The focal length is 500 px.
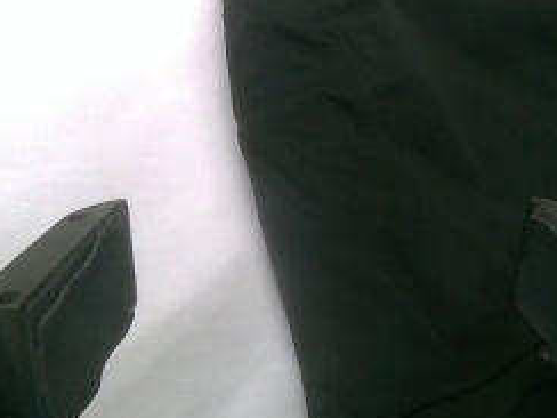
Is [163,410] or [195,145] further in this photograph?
[195,145]

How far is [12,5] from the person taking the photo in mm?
180

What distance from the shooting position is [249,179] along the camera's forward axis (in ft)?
0.53

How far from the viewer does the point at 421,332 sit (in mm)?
129

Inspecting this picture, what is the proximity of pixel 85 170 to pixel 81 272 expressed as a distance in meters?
0.08

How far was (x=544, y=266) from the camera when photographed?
0.09 meters

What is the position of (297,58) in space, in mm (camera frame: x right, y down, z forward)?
(7, -54, 175)

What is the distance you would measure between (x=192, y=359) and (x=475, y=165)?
4.57 inches

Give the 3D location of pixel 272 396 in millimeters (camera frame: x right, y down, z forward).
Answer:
(-2, 49, 132)

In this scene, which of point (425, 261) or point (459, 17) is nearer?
point (425, 261)

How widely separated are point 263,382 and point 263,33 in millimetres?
119

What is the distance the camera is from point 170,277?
0.466 ft

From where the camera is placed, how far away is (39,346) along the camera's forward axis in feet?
0.22

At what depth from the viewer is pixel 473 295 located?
14.2 cm

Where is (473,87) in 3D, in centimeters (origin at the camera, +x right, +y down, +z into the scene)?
(7.6, -4.7, 19.1)

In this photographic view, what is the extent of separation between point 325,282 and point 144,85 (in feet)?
0.31

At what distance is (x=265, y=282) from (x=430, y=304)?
1.83 inches

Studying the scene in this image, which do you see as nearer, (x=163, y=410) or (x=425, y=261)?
(x=163, y=410)

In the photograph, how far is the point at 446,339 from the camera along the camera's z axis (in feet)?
0.43

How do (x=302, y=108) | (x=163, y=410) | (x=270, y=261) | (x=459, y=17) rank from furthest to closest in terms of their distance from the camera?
(x=459, y=17)
(x=302, y=108)
(x=270, y=261)
(x=163, y=410)

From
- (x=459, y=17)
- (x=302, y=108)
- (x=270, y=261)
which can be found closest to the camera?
(x=270, y=261)

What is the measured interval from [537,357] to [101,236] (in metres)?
0.12

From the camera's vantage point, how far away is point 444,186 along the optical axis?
6.58 inches
